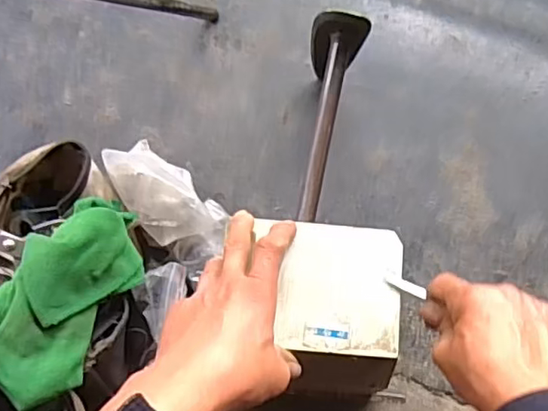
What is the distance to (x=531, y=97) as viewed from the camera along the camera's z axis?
28.04 inches

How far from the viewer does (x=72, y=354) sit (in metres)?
0.549

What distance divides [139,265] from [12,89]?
26.9 centimetres

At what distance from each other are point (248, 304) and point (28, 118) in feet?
1.354

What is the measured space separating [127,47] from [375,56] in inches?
11.28

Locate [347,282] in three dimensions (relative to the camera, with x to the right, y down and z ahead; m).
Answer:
(0.060, 0.063, 0.470)

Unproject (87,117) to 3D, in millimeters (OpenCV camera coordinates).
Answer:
(-208, -95, 687)

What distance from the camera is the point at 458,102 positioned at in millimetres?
705

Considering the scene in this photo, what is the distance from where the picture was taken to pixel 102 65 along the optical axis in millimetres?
703

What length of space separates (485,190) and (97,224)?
0.433m

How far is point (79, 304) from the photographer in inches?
21.84

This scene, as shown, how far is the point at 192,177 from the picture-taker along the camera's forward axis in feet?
2.215

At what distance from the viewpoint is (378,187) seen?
2.249 ft

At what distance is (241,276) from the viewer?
0.438 meters

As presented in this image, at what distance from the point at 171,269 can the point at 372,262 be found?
0.212m

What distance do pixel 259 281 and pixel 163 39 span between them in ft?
1.296

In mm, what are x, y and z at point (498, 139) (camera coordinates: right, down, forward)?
(265, -75, 701)

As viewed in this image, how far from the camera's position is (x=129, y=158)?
59.6cm
